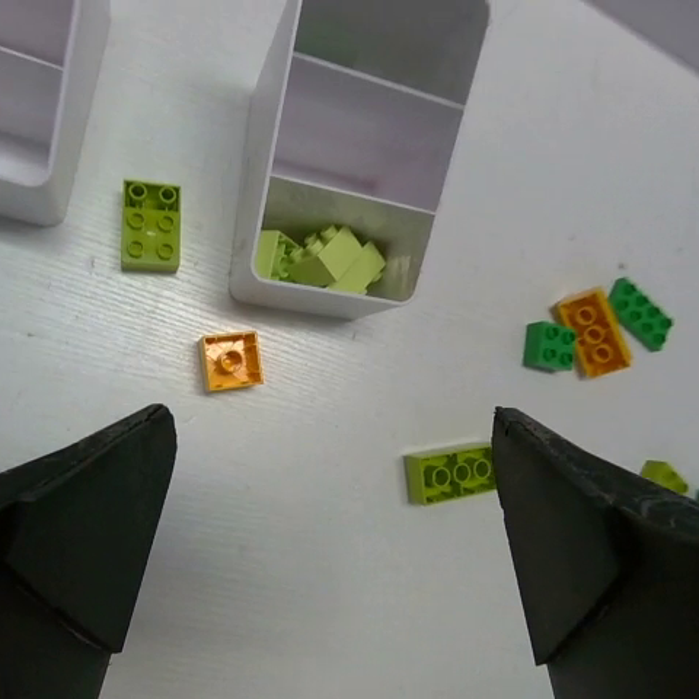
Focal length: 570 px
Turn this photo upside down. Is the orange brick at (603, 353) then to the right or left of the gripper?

left

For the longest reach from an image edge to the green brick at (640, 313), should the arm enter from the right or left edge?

left

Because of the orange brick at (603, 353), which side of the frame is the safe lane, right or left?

left

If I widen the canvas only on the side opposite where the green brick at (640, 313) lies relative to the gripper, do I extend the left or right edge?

left

